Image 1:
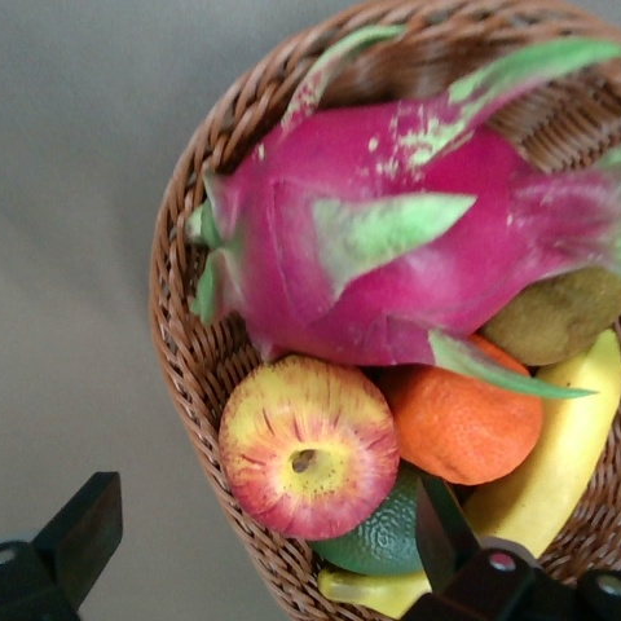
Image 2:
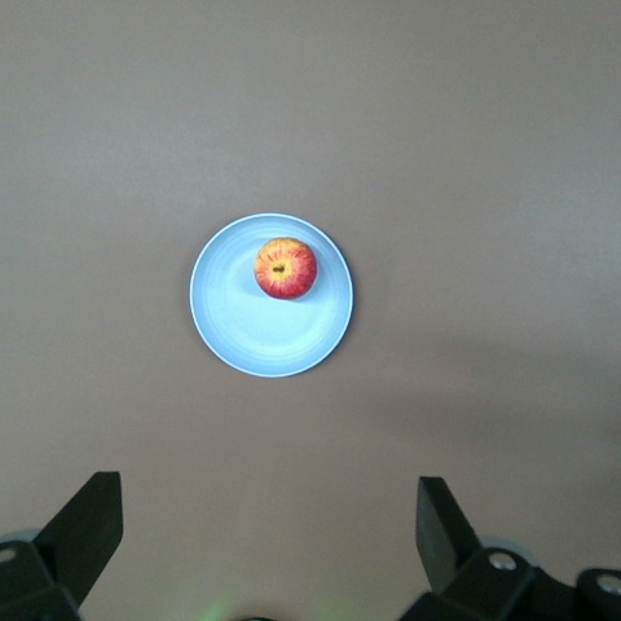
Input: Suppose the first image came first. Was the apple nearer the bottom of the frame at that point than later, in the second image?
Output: yes
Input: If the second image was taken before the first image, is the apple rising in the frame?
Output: no
